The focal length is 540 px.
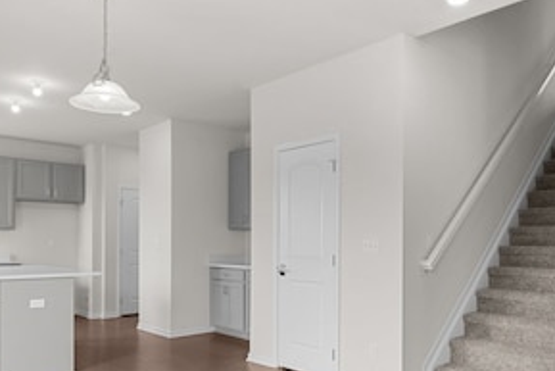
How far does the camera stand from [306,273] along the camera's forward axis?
188 inches

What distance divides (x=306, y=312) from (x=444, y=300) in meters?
1.21

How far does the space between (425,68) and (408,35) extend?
0.98 ft

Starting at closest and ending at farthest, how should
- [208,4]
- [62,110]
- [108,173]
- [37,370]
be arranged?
[208,4] < [37,370] < [62,110] < [108,173]

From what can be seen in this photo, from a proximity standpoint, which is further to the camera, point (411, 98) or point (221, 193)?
point (221, 193)

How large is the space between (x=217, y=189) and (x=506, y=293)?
401cm

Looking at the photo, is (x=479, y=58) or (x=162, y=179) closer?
(x=479, y=58)

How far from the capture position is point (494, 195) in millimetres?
4935

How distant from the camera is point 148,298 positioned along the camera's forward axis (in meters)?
7.10

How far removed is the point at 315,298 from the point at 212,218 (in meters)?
2.81

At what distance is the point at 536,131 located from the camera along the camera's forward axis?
5688 mm

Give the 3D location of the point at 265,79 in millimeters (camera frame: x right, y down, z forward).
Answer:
(-106, -976, 5283)

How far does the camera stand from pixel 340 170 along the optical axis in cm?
451

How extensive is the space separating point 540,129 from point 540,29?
106cm

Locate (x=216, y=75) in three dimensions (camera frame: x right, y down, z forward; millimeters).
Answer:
(-568, -992, 5194)

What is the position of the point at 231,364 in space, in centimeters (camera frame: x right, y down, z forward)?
(-45, 176, 515)

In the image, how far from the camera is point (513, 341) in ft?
13.5

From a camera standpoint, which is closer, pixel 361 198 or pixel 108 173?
pixel 361 198

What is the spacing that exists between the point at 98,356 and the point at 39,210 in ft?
12.1

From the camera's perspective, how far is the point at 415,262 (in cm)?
404

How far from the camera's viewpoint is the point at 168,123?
275 inches

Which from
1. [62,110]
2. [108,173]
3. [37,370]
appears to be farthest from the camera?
[108,173]

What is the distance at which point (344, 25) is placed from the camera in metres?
4.00
